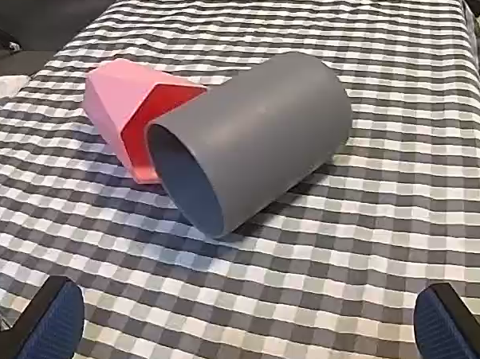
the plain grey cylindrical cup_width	65 mm
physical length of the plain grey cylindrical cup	116 mm
